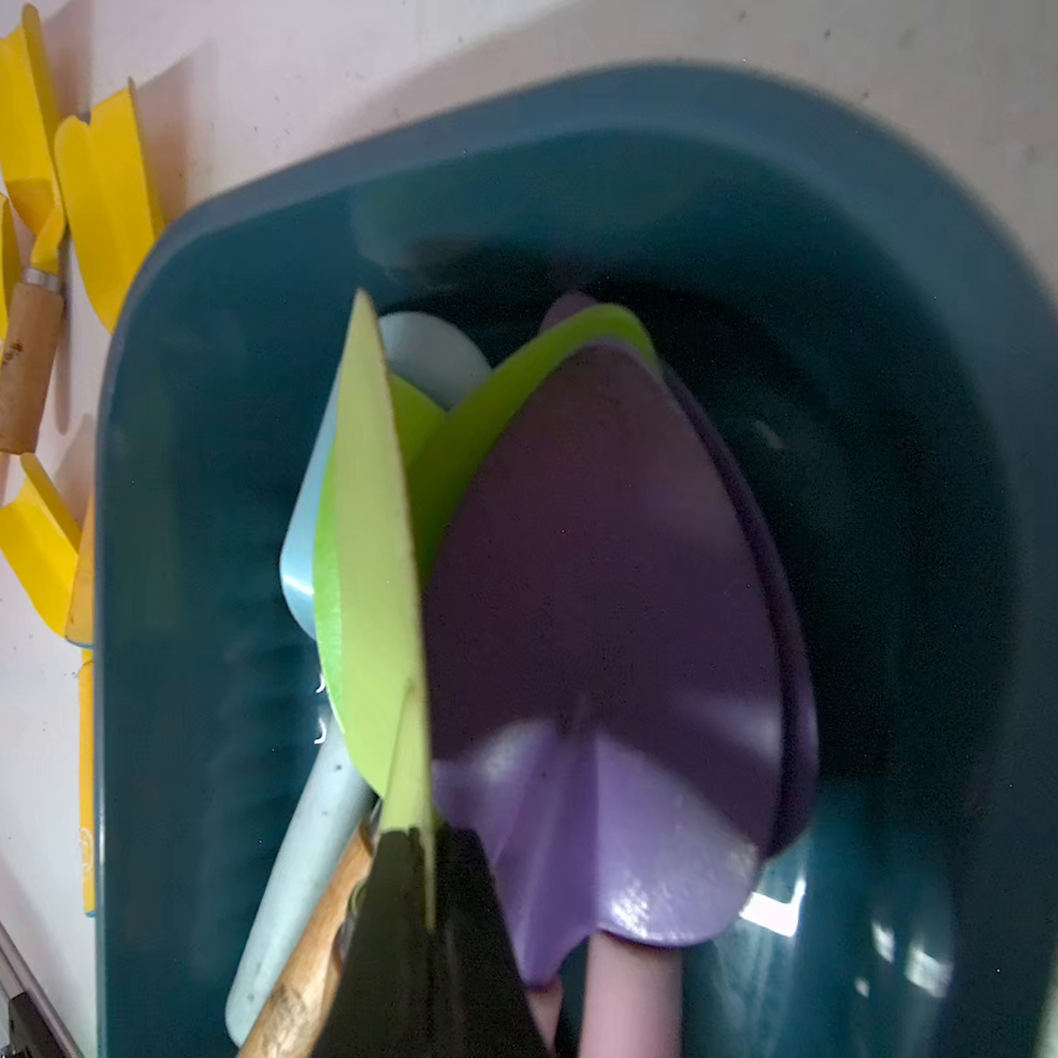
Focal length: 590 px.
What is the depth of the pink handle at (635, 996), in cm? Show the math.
True size ≈ 1.8 cm
Opposite edges: (584, 995), (680, 998)
Apparent size = √((680 − 584)² + (998 − 995)²) = 96 px
Depth = focal length × true size ÷ apparent size = 590 × 1.8 ÷ 96 = 11.1 cm
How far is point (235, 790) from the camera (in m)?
0.180
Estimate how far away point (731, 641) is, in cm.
9.1
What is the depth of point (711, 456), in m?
0.096
